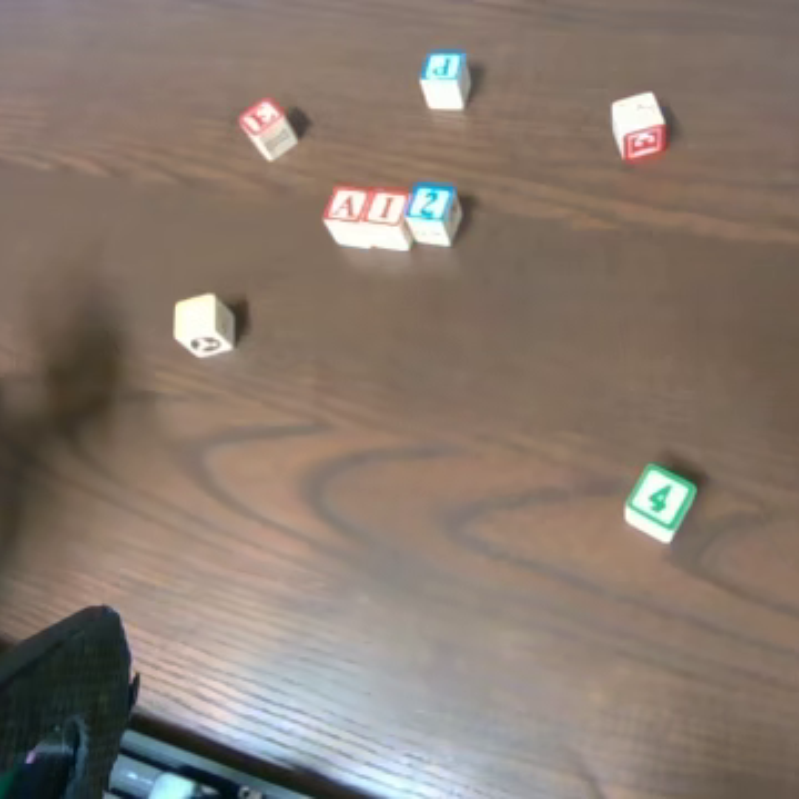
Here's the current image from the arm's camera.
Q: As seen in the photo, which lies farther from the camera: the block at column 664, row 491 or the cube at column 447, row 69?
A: The cube
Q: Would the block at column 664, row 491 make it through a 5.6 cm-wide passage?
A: Yes
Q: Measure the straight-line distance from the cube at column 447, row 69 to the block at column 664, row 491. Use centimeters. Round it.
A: Around 36 cm
